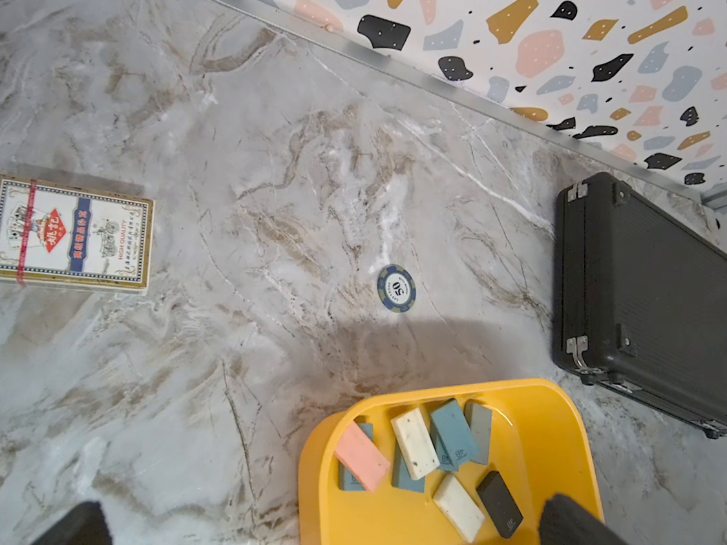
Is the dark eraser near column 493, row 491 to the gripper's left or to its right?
right
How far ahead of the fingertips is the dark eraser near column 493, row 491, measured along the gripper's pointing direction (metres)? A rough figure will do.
0.19 m
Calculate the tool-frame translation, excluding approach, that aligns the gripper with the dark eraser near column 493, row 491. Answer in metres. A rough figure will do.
0.14 m to the right, then 0.23 m down
